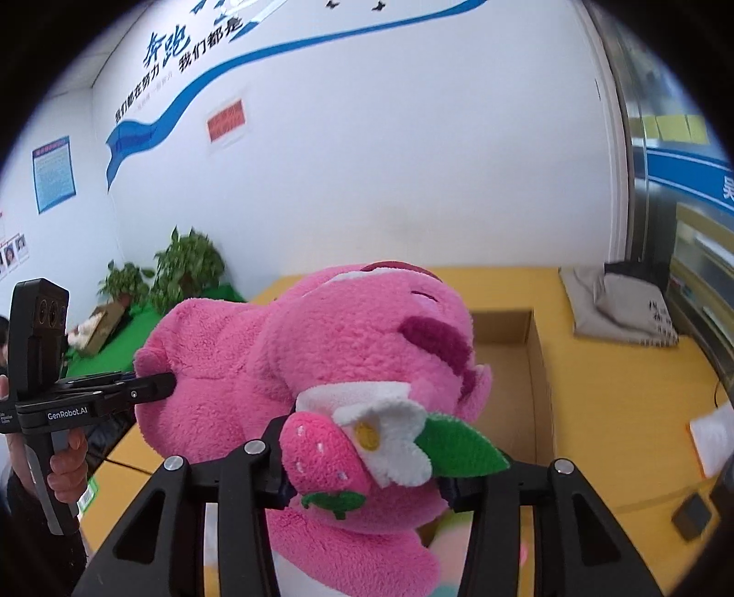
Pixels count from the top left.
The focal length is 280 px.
What distance is the box located at 535,368 from the camera at?
Answer:
16 inches.
Next: the spot at 127,307 or the spot at 464,466, which is closer to the camera?
Answer:
The spot at 464,466.
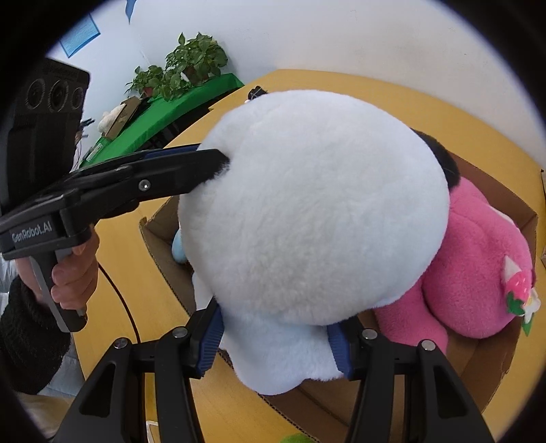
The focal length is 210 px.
What distance is the spot at 419,328 from the camera at?
Answer:
6 inches.
Next: the spot at 370,243 or the spot at 351,397, which is closer to the camera?
Answer:
The spot at 370,243.
